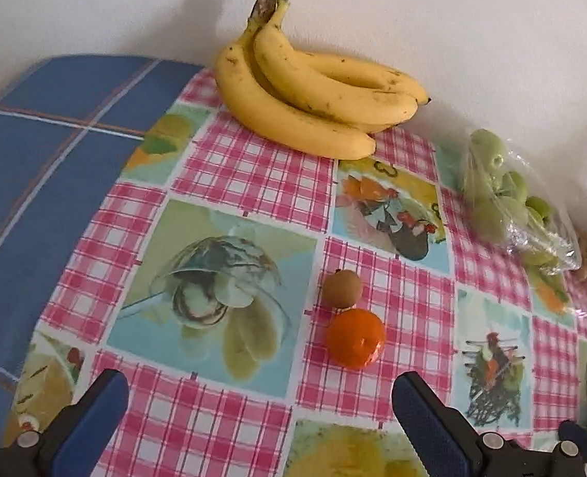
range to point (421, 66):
12.0 inches
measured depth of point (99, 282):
6.9 inches
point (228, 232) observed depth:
8.6 inches
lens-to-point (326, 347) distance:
7.6 inches
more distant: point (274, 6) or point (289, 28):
Point (289, 28)
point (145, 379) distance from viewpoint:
6.0 inches
